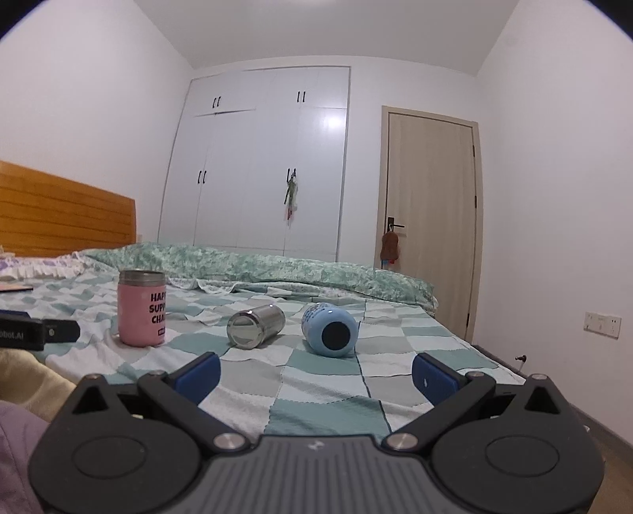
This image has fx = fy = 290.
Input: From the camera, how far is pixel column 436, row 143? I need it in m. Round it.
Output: 2.2
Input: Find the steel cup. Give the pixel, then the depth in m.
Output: column 255, row 326, 0.4 m
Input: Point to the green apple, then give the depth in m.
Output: no green apple visible
